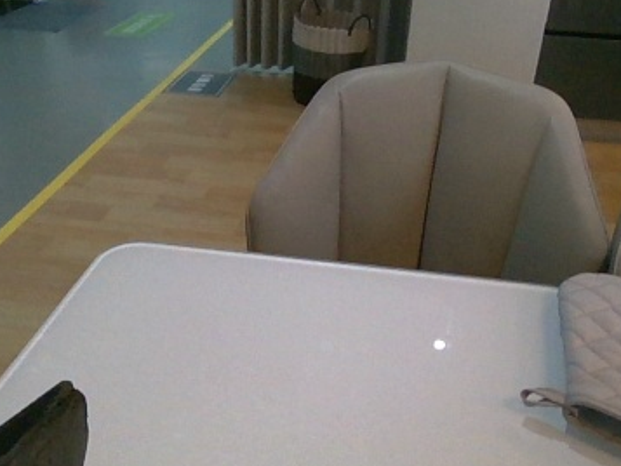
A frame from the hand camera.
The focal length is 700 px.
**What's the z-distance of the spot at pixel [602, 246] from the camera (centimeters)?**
85.4cm

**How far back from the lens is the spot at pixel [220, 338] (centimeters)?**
69.1cm

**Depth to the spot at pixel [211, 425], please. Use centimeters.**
58.2cm

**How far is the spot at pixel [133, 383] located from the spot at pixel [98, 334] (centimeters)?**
8.8cm

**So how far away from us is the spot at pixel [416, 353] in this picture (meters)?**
0.676m

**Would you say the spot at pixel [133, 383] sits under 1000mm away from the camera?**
yep

